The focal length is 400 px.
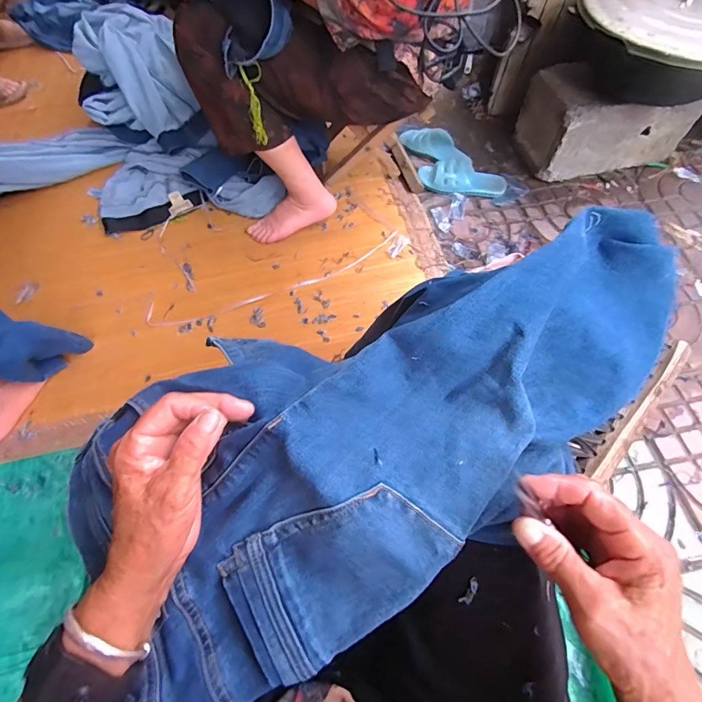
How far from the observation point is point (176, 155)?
1.03 m

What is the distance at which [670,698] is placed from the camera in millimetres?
201

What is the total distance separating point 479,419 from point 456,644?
16.5 cm

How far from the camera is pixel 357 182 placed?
1.05m

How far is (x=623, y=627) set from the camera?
0.21 meters

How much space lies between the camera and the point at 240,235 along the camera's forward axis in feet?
3.22

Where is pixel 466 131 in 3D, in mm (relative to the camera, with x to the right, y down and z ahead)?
(340, -647, 1185)

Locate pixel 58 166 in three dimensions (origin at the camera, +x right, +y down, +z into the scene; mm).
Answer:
(-760, -478, 1043)

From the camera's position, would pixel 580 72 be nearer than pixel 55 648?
No

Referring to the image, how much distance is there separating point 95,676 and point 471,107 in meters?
1.43

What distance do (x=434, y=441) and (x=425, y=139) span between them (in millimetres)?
1027

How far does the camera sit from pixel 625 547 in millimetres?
220

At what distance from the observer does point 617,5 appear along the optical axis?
775 millimetres

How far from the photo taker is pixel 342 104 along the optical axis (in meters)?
0.72

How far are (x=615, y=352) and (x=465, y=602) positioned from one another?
222mm

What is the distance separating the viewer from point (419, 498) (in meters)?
0.28

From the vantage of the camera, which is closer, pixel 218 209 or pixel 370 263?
pixel 370 263

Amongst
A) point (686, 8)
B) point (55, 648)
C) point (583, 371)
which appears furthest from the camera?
point (686, 8)

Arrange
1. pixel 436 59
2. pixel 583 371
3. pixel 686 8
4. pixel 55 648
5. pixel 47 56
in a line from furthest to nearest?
pixel 47 56 → pixel 686 8 → pixel 436 59 → pixel 583 371 → pixel 55 648

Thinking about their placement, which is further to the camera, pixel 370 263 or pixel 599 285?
pixel 370 263

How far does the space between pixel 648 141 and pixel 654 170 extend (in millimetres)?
102

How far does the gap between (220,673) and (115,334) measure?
2.458 ft

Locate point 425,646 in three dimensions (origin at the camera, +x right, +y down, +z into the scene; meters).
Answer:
(0.057, 0.224, 0.305)
